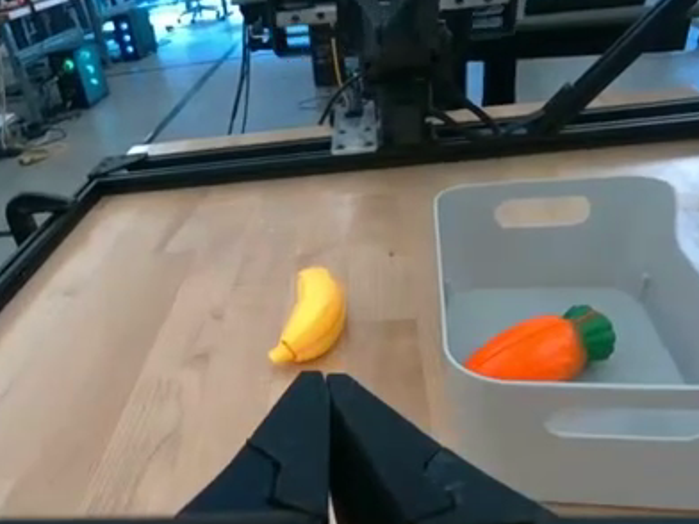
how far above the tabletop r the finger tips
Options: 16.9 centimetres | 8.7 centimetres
16.9 centimetres
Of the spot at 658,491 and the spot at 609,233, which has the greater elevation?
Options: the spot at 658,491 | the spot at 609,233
the spot at 609,233
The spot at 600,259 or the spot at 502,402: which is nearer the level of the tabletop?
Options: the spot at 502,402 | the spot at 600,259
the spot at 600,259
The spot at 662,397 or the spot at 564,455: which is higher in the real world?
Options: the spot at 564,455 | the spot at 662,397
the spot at 662,397
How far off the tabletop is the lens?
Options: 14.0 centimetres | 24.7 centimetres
24.7 centimetres
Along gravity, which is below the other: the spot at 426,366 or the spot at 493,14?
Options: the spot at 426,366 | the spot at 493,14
the spot at 426,366
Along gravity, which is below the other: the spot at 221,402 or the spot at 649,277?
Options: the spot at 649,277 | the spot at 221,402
the spot at 221,402
